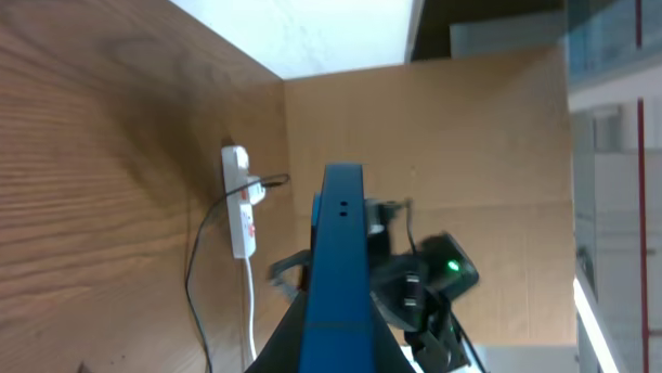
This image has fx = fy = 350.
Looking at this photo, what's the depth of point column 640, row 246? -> I'd say 259.1 cm.
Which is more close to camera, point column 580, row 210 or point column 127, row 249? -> It looks like point column 127, row 249 is nearer.
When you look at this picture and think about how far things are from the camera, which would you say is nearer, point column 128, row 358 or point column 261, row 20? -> Point column 128, row 358.
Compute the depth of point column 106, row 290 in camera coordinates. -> 36.7 cm.
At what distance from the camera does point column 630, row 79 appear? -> It's roughly 208.9 cm from the lens.
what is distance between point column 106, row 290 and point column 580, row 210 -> Close to 357.0 cm.
